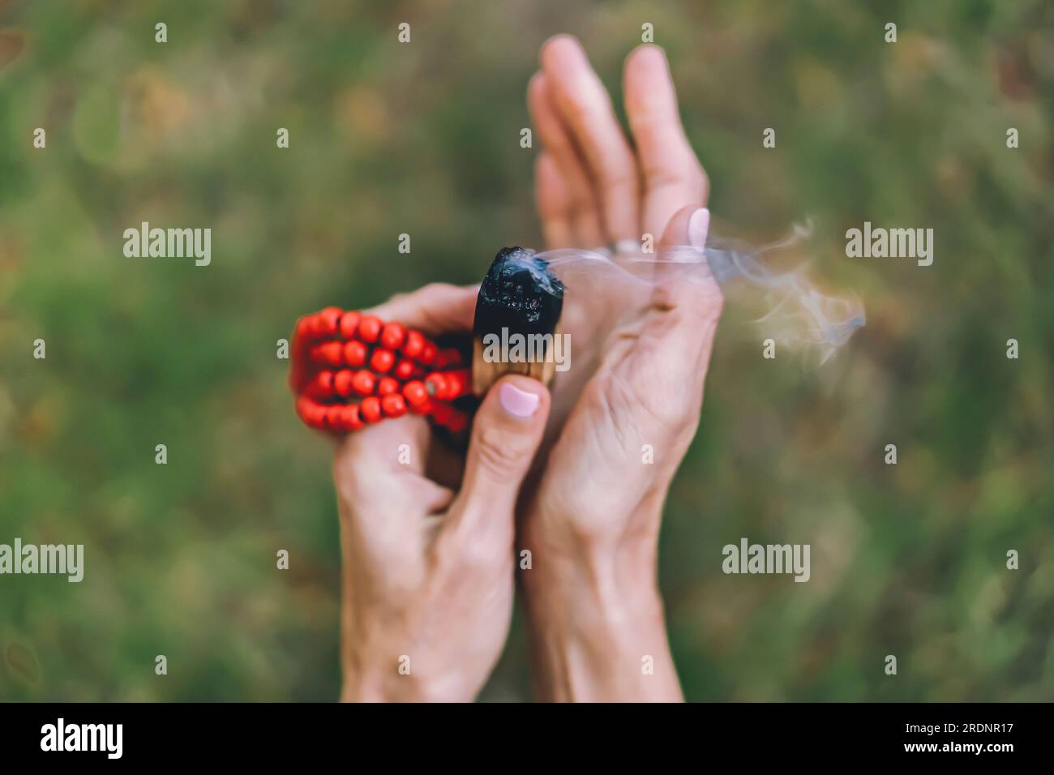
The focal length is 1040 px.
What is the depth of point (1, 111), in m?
0.371
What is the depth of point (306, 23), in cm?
36.9
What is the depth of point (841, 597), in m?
0.371
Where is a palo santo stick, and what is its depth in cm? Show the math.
Position in the image: (516, 319)
Endpoints: (481, 396), (528, 251)
Size in pixels = √((528 − 481)² + (396 − 251)²) = 152 px
Physical size ≈ 4.4 cm
Distance from the camera = focal length × physical size ÷ size in pixels = 1040 × 4.4 ÷ 152 = 30.1 cm
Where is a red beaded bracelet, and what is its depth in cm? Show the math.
Position in the image: (372, 372)
Endpoints: (292, 360), (471, 389)
Size in pixels = √((471 − 292)² + (389 − 360)²) = 181 px
Physical size ≈ 5.5 cm
Distance from the camera = focal length × physical size ÷ size in pixels = 1040 × 5.5 ÷ 181 = 31.6 cm
